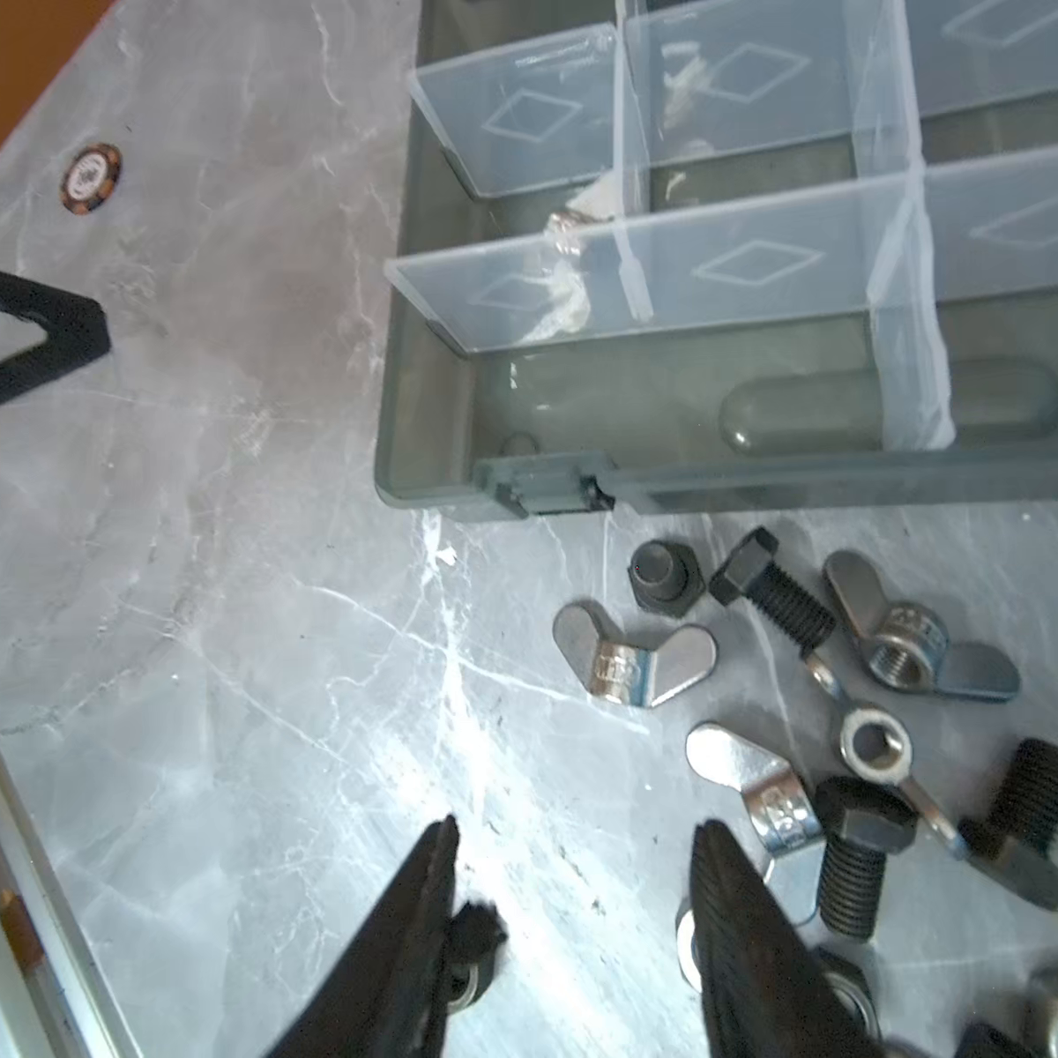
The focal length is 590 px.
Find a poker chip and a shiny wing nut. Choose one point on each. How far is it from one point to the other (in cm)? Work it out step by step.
Poker chip: at (96, 167), depth ~ 32.2 cm
Shiny wing nut: at (637, 677), depth ~ 17.6 cm
Gap across the image ~ 35.6 cm
Depth gap = 32.2 - 17.6 = 14.6 cm
Straight-line distance = sqrt(gap across the image**2 + depth gap**2) = sqrt(35.6**2 + 14.6**2) = 38.5 cm
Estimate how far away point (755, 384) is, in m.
0.198
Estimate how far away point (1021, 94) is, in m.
0.191
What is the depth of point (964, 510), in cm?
17.5
